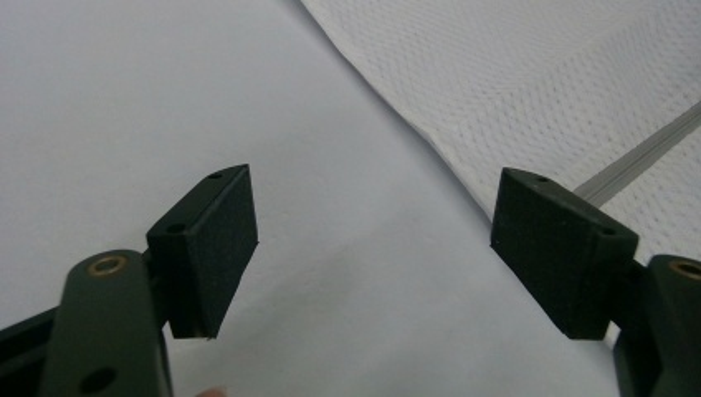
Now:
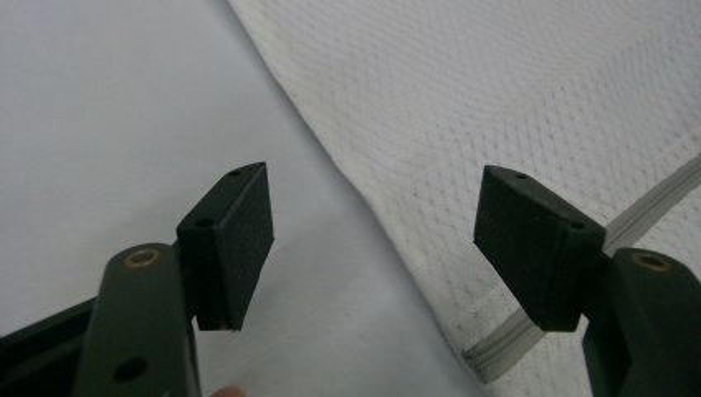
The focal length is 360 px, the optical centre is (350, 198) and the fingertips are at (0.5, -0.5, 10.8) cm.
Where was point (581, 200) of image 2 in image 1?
[595, 141]
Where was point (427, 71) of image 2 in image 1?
[460, 52]
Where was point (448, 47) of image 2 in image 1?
[475, 35]
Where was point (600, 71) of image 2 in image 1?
[599, 50]
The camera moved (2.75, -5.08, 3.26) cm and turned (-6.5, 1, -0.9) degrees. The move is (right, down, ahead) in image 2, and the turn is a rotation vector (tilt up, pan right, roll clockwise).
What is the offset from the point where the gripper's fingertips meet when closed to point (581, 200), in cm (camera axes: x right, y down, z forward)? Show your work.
In image 1: (595, 141)
Lens distortion: small
Corrected for the turn = (595, 141) rotated by (6.5, -1, 0.9) degrees = (593, 103)
Disparity in y = 103 - 200 = -97 px
Pixels from centre = 103 - 198 = -95 px
Depth = (focal length · move down - pixels from centre · move ahead) / disparity = (360 · (-5.08) - (-95) · 3.26) / (-97) = (-1828.8 - (-309.7)) / (-97) = -1519.1 / (-97) = 15.7 cm
Right of the camera = (x - centre x) · depth / focal length = (581 - 350) · 15.7 / 360 = 10.1 cm
Down from the camera = (y - centre y) · depth / focal length = (200 - 198) · 15.7 / 360 = 0.1 cm
Offset = (right, down, depth) - fingertips = (10.1, 0.1, 15.7) - (0.5, -0.5, 10.8) = (9.6, 0.6, 4.9) cm
Between the fingers? no
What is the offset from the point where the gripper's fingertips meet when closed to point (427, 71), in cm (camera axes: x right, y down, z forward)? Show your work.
In image 1: (460, 52)
Lens distortion: small
Corrected for the turn = (460, 52) rotated by (6.5, -1, 0.9) degrees = (462, 5)
Disparity in y = 5 - 71 = -66 px
Pixels from centre = 5 - 198 = -193 px
Depth = (focal length · move down - pixels from centre · move ahead) / disparity = (360 · (-5.08) - (-193) · 3.26) / (-66) = (-1828.8 - (-629.18)) / (-66) = -1199.62 / (-66) = 18.2 cm
Right of the camera = (x - centre x) · depth / focal length = (427 - 350) · 18.2 / 360 = 3.9 cm
Down from the camera = (y - centre y) · depth / focal length = (71 - 198) · 18.2 / 360 = -6.4 cm
Offset = (right, down, depth) - fingertips = (3.9, -6.4, 18.2) - (0.5, -0.5, 10.8) = (3.4, -5.9, 7.4) cm
Between the fingers? no
